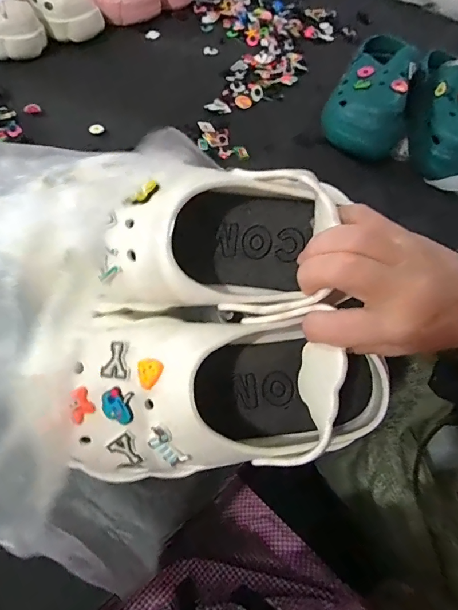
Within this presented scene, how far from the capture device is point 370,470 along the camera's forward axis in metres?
0.54

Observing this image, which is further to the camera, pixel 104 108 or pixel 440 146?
pixel 104 108

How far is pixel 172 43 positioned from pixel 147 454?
2.841ft

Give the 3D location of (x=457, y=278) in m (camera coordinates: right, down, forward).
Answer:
(0.138, -0.016, 0.253)

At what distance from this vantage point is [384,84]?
2.004ft

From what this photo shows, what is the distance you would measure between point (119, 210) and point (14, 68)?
2.195 feet

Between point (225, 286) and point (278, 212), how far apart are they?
6.6 cm

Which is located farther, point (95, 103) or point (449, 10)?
point (449, 10)

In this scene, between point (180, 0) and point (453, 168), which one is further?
point (180, 0)

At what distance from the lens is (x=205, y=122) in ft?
2.24

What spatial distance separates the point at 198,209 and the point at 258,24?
0.80 metres

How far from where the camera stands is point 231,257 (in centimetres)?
30.9

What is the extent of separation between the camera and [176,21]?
35.19 inches

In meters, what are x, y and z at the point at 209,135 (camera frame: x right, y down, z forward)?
(-0.032, -0.270, 0.669)

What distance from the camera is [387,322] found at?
233mm

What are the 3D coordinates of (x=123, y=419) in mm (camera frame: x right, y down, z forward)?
(-67, 73, 267)

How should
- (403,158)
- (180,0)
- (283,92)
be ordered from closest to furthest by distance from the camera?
(403,158)
(283,92)
(180,0)

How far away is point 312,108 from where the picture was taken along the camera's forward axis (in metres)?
0.78

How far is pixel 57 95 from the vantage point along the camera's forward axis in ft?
2.35

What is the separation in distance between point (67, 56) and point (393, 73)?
1.931 ft

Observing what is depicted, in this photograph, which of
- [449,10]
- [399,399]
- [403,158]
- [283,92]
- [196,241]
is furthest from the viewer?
[449,10]

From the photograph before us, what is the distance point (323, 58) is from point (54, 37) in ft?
1.75

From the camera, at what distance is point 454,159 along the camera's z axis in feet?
1.97
